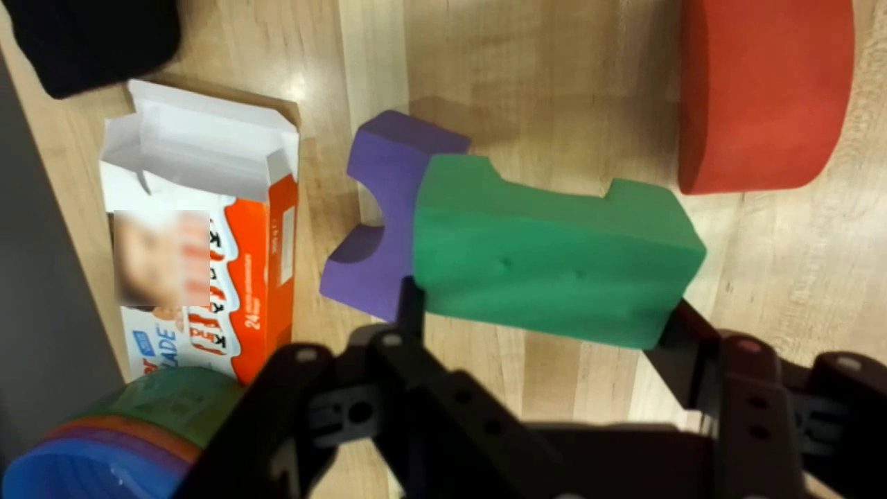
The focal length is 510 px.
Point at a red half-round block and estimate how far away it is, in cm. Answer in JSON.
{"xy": [766, 96], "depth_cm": 14.7}
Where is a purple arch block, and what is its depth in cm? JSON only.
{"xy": [389, 200], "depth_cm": 19.0}
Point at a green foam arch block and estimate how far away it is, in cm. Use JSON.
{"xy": [554, 263], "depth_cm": 13.5}
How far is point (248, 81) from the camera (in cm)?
22.7
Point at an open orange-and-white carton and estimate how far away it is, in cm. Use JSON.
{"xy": [270, 257], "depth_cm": 22.9}
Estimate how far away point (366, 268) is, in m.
0.201
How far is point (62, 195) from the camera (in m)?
0.273
